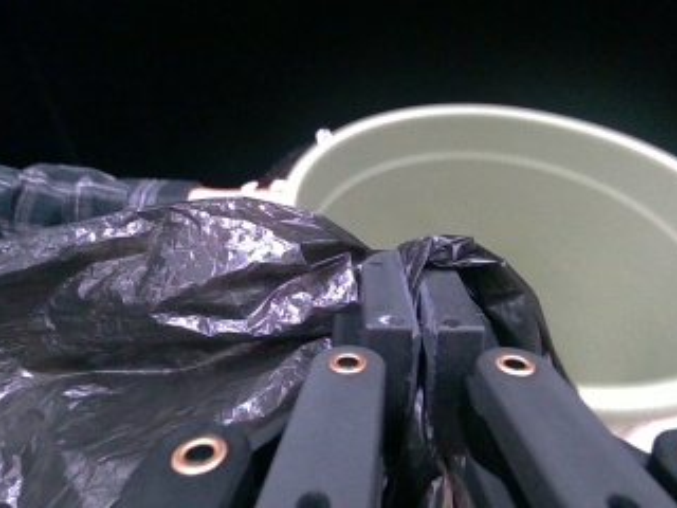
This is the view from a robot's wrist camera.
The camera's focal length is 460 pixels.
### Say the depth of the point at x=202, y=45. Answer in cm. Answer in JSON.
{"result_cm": 110.9}

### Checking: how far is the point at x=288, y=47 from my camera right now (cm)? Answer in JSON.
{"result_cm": 112.1}

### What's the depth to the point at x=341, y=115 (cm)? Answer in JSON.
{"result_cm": 123.9}

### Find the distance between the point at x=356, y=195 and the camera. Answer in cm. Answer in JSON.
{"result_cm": 28.6}

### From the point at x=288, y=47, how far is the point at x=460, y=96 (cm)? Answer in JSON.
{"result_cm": 46.6}

